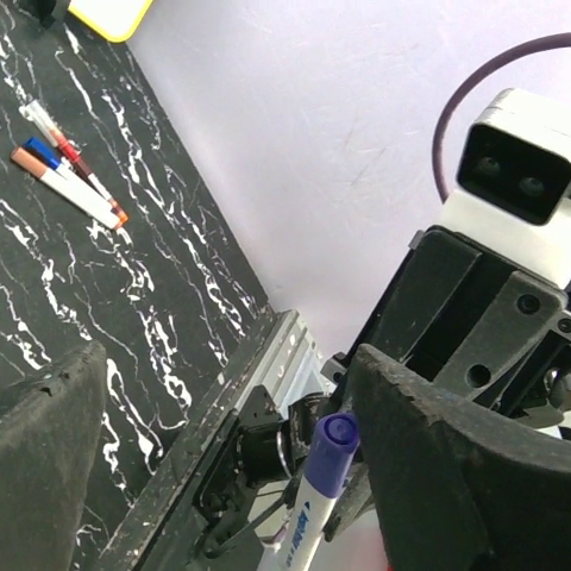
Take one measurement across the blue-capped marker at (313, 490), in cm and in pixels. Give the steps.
Physical span ≈ 1.3 cm
Edges: (298, 486), (337, 498)
Span in the image = √((337 − 298)² + (498 − 486)²) = 41 px
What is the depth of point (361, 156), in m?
0.664
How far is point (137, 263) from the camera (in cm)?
53.9
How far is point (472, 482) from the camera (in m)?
0.073
